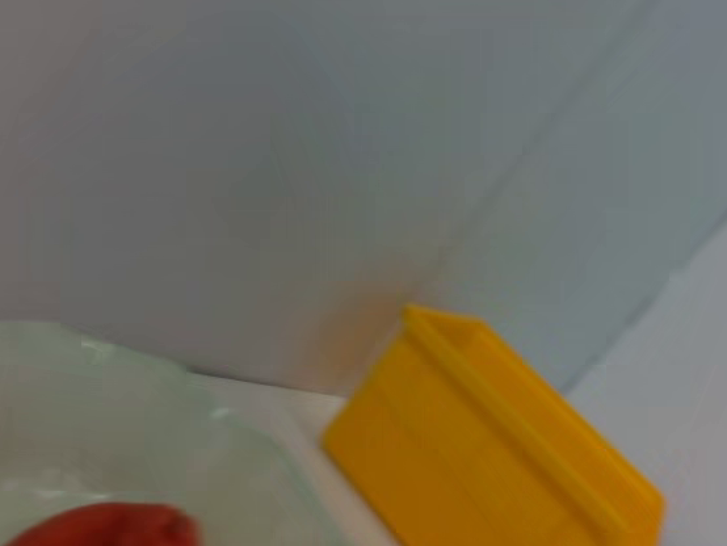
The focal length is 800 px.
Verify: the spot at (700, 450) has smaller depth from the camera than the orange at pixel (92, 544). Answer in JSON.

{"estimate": false}

